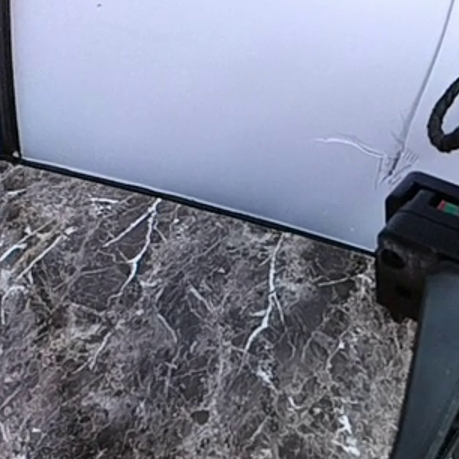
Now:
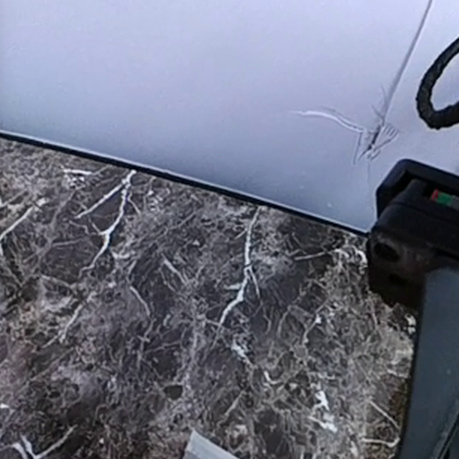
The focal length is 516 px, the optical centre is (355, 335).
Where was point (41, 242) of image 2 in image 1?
[70, 270]
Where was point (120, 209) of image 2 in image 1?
[147, 237]
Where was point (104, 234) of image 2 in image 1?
[131, 262]
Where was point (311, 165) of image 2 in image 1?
[333, 191]
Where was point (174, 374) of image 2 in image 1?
[201, 399]
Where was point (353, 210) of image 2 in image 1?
[375, 235]
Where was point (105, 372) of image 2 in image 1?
[134, 398]
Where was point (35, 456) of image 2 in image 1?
out of view
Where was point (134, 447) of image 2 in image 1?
out of view
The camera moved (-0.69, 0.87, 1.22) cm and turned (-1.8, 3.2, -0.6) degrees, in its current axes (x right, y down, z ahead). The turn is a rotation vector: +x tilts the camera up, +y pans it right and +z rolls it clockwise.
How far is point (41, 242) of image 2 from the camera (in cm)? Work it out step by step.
In image 1: (70, 270)
Lens distortion: too large to triangulate
Estimated depth ≈ 48.0 cm
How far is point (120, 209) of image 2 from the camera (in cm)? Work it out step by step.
In image 1: (147, 237)
Lens distortion: too large to triangulate
Estimated depth ≈ 54.7 cm
